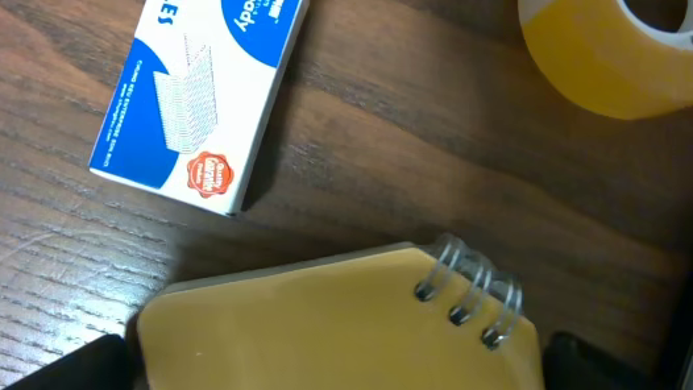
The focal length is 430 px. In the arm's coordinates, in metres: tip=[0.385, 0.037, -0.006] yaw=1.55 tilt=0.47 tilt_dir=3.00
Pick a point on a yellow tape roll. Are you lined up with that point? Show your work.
Yellow tape roll: pixel (634, 70)
Spot straight below the gripper: (329, 368)
Gap right in the image ≈ 0.062 m
Gap up in the image ≈ 0.064 m
Image right, in the arm's axes = (cos(yaw), sin(yaw)) = (cos(1.55), sin(1.55)) = (0.021, 1.000)
Image up, in the arm's axes = (-sin(yaw), cos(yaw)) = (-1.000, 0.021)
Move = gap right * image right + gap up * image up = 0.062 * (0.021, 1.000) + 0.064 * (-1.000, 0.021) = (-0.063, 0.063) m
New position = tip + move = (0.385, 0.037) + (-0.063, 0.063) = (0.322, 0.100) m
Distance to move = sqrt((-0.063)^2 + 0.063^2) = 0.089 m
Lined up (within 0.02 m)? 0.089 >= 0.02, so no
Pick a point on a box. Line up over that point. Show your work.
Box: pixel (219, 23)
Spot straight below the gripper: (329, 368)
Gap right in the image ≈ -0.023 m
Gap up in the image ≈ 0.072 m
Image right, in the arm's axes = (cos(yaw), sin(yaw)) = (cos(1.55), sin(1.55)) = (0.021, 1.000)
Image up, in the arm's axes = (-sin(yaw), cos(yaw)) = (-1.000, 0.021)
Move = gap right * image right + gap up * image up = -0.023 * (0.021, 1.000) + 0.072 * (-1.000, 0.021) = (-0.072, -0.021) m
New position = tip + move = (0.385, 0.037) + (-0.072, -0.021) = (0.313, 0.016) m
Distance to move = sqrt((-0.072)^2 + (-0.021)^2) = 0.075 m
Lined up already (within 0.02 m)? 0.075 >= 0.02, so no
